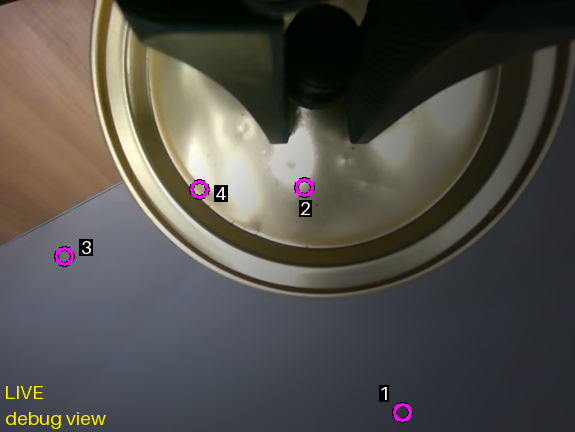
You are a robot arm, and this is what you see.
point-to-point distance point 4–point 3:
0.44 m.
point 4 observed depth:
0.14 m.
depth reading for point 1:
0.18 m.
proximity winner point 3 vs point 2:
Point 2.
